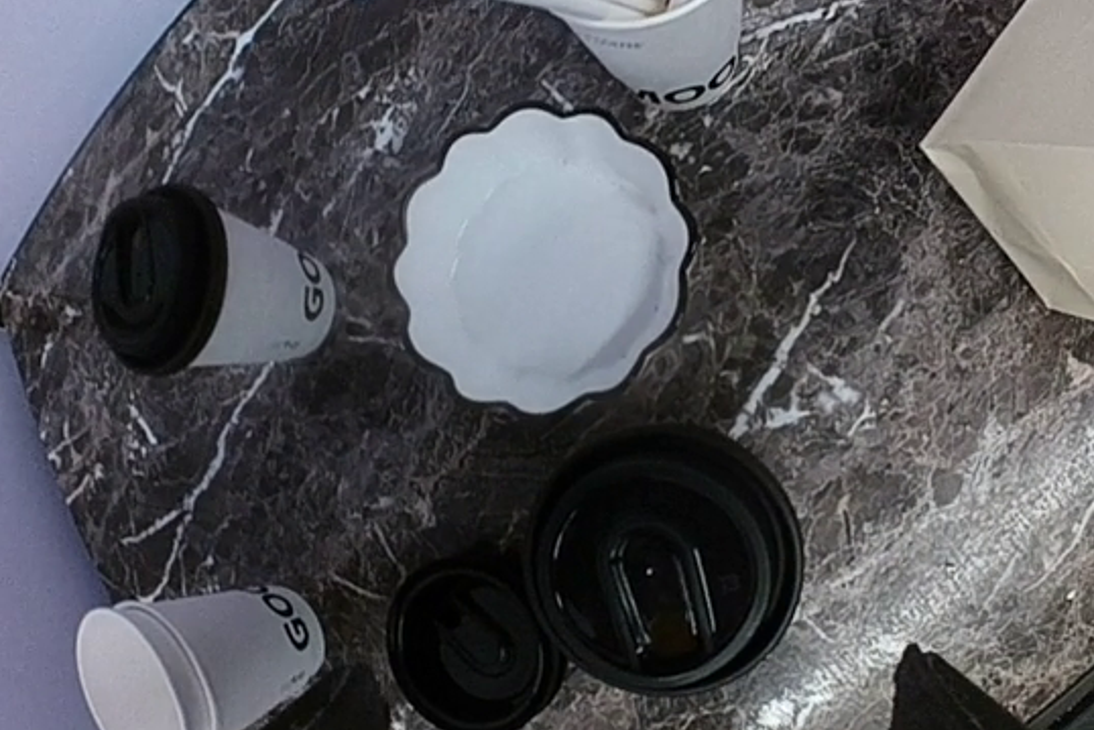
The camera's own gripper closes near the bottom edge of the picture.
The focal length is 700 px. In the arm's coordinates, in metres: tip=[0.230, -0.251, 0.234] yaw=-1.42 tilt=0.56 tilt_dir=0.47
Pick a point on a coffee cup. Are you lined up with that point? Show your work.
Coffee cup: at (194, 287)
Where the gripper would land: (704, 562)
Offset right in the picture ≈ -0.208 m
Offset up in the picture ≈ 0.094 m
Picture right, in the arm's axes = (cos(yaw), sin(yaw)) = (cos(-1.42), sin(-1.42)) = (0.150, -0.989)
Picture up, in the arm's axes = (-sin(yaw), cos(yaw)) = (0.989, 0.150)
Move = offset right · picture right + offset up · picture up = -0.208 · (0.150, -0.989) + 0.094 · (0.989, 0.150) = (0.062, 0.220) m
Goal = tip + move = (0.230, -0.251) + (0.062, 0.220) = (0.292, -0.031) m
Length of the move = √(0.062² + 0.220²) = 0.229 m
Lined up (within 0.02 m)? 0.229 ≥ 0.02, so no
